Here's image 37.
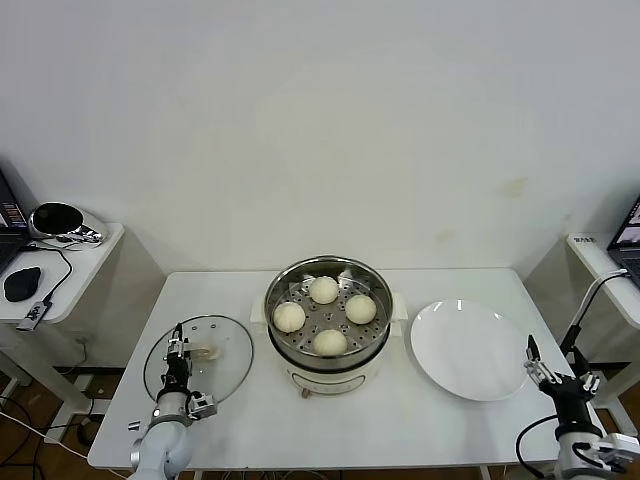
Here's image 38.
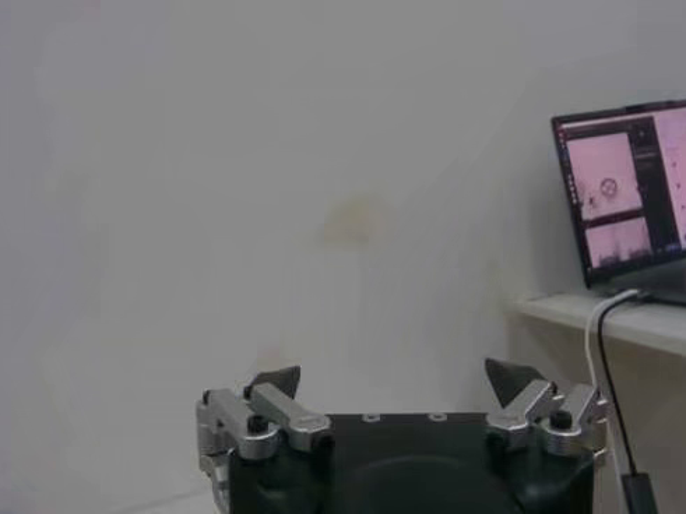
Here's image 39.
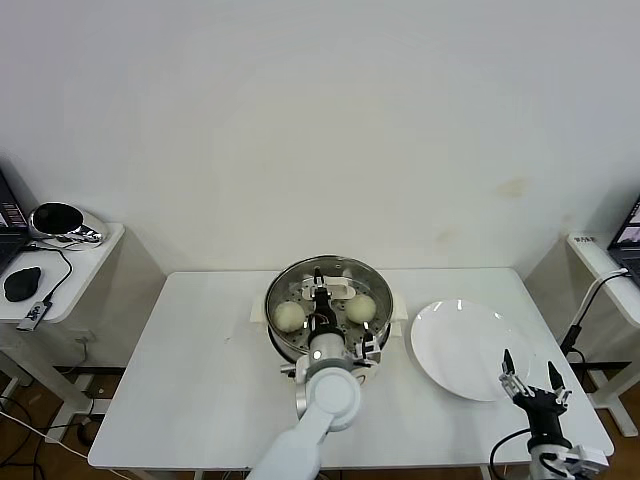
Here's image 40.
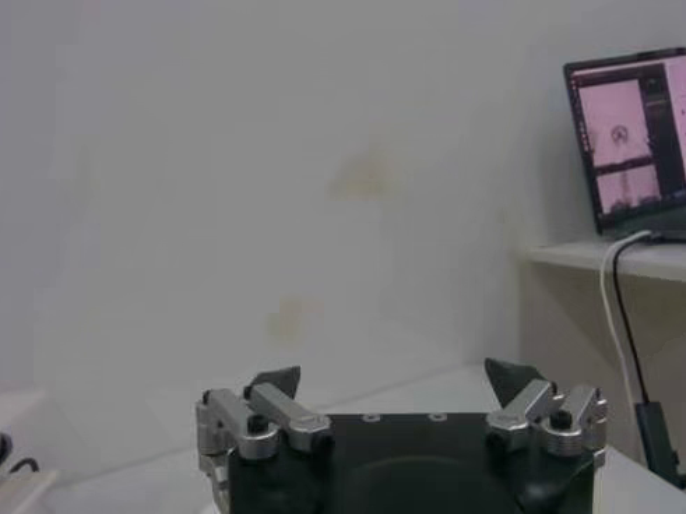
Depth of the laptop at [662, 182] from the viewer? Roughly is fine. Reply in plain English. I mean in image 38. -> It's roughly 669 mm from the lens.
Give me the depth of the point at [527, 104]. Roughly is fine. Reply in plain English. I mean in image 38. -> It's roughly 715 mm from the lens.
